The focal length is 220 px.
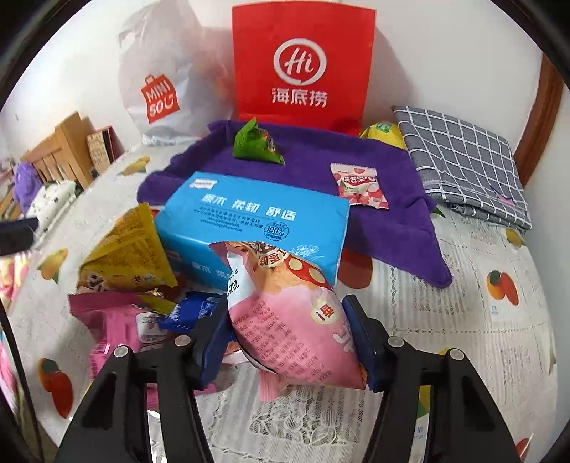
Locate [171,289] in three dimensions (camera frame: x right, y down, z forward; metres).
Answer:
(-0.101, 0.040, 0.164)

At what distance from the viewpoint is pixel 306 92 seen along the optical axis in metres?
0.301

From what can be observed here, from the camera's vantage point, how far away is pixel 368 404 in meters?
0.120

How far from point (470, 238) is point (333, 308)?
277mm

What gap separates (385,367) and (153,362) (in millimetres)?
86

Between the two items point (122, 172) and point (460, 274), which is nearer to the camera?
point (460, 274)

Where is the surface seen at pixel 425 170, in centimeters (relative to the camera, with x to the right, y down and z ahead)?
(20.1, -10.7, 26.9)

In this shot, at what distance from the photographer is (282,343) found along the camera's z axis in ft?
0.289

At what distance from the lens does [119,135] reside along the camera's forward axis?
0.535 metres

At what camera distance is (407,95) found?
1.094ft

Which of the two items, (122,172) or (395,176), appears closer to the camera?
(395,176)

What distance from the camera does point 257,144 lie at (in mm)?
296

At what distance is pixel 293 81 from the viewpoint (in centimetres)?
29.0

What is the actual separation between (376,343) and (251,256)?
0.222 feet

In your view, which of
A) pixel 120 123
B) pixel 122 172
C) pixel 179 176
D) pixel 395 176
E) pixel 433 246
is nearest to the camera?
pixel 433 246

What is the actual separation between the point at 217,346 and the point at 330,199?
0.454 ft

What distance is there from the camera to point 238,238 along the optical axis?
5.75 inches

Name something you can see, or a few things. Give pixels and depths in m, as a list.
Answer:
- pink snack bag (296, 321): 0.091 m
- blue tissue pack (249, 217): 0.156 m
- purple towel (385, 185): 0.285 m
- small red-and-white packet (360, 185): 0.256 m
- grey checked cloth (463, 164): 0.295 m
- green packet (255, 142): 0.295 m
